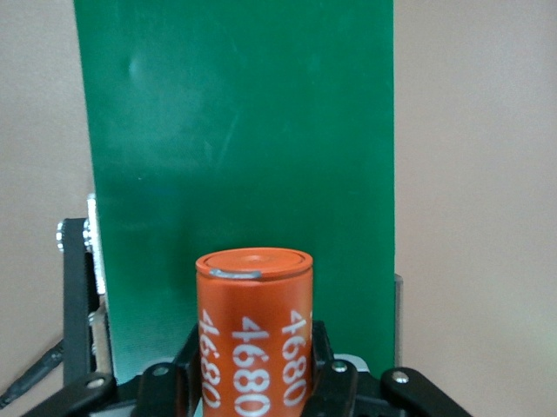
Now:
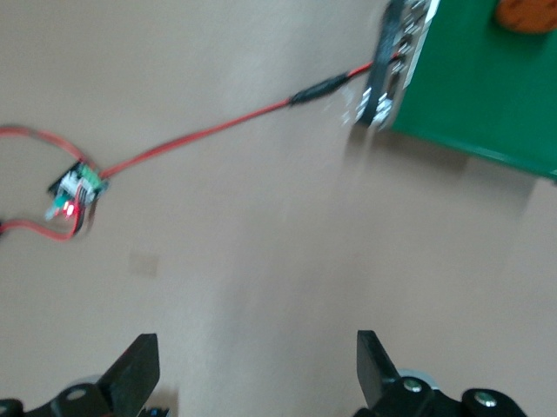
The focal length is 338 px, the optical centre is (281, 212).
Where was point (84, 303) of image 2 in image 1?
out of view
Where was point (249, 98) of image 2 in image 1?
out of view
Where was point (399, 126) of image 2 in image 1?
out of view
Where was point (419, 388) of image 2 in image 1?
on the gripper
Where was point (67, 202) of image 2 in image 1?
out of view
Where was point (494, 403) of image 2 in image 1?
on the gripper
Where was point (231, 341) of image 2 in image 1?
out of view
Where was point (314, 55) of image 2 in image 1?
[12, 325]
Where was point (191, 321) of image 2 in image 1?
out of view
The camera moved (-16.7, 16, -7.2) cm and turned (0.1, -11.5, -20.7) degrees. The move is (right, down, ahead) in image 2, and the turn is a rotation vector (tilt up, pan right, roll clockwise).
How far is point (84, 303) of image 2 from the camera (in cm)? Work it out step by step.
Same point in image 1: out of view, so can't triangulate
Estimated depth ~ 34.4 cm
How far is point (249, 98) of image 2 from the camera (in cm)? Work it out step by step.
Same point in image 1: out of view, so can't triangulate
Estimated depth ~ 31.5 cm
